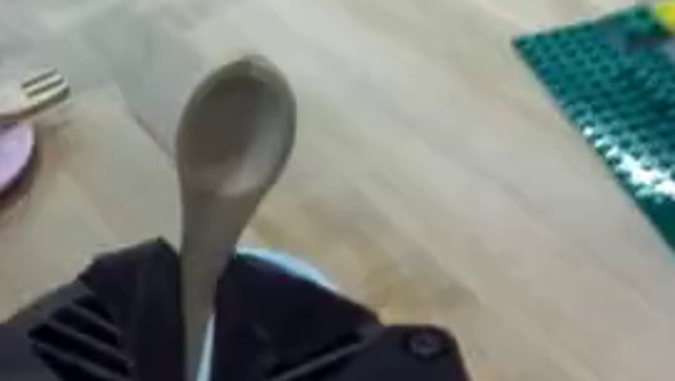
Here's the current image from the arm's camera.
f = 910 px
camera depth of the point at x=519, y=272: 35.6 centimetres
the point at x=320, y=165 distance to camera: 40.1 centimetres
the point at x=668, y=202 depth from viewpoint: 37.9 centimetres
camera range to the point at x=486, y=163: 40.0 centimetres
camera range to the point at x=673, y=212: 37.5 centimetres
